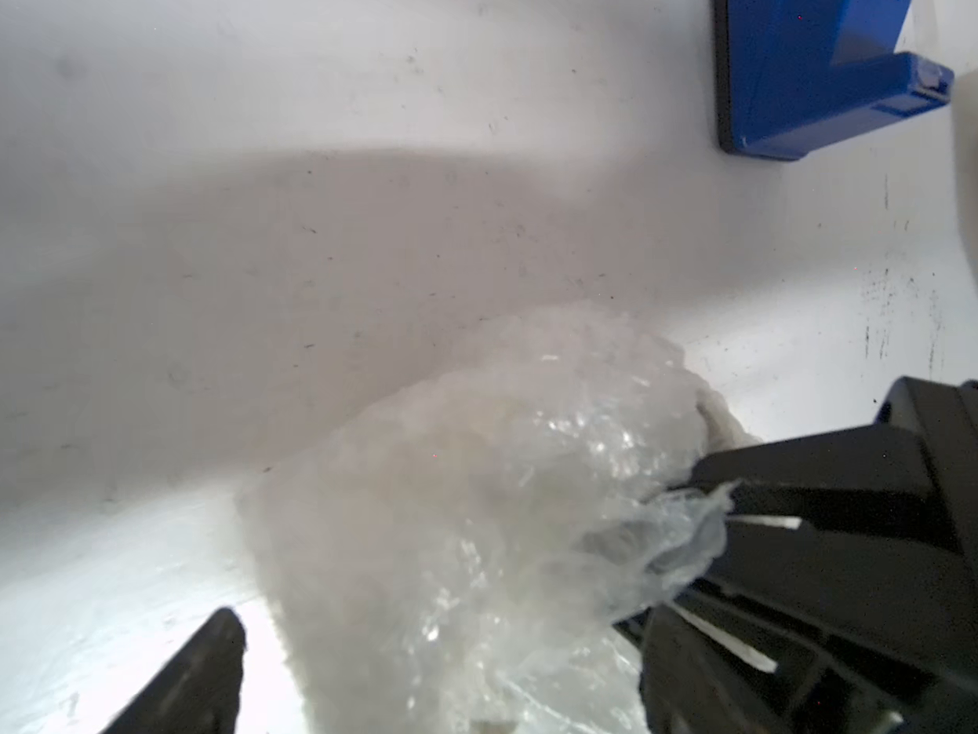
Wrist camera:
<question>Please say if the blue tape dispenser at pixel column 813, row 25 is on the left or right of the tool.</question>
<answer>Right.</answer>
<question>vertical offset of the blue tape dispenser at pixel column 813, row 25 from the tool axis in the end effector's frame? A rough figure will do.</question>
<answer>Should be 0.10 meters up.</answer>
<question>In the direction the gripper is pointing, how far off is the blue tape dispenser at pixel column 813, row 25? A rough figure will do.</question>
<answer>Around 0.17 meters forward.</answer>
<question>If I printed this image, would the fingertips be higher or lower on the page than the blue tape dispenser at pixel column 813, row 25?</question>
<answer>In the image, the fingertips appear lower than the blue tape dispenser at pixel column 813, row 25.</answer>
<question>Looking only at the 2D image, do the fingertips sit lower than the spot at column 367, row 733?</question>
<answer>No.</answer>
